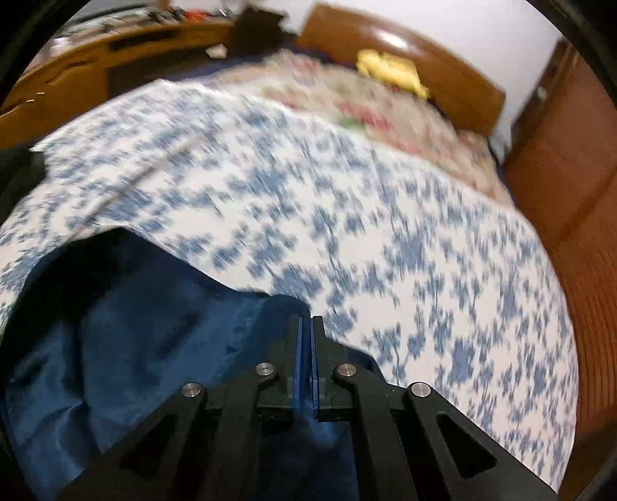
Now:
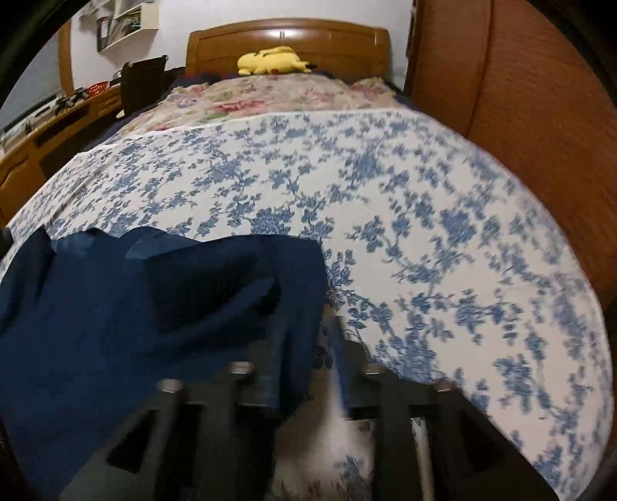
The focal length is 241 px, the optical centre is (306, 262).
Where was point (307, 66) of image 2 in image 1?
[426, 96]
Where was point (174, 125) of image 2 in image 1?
[305, 109]
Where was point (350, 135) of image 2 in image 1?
[494, 243]
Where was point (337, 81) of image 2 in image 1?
[449, 123]
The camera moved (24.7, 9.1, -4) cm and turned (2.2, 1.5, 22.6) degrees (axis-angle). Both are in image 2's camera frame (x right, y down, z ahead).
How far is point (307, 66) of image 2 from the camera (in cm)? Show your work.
In image 1: (426, 96)
Lens distortion: too large to triangulate
Depth ≈ 104.3 cm
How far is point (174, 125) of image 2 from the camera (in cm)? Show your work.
In image 1: (305, 109)
Lens distortion: too large to triangulate
Depth ≈ 59.1 cm
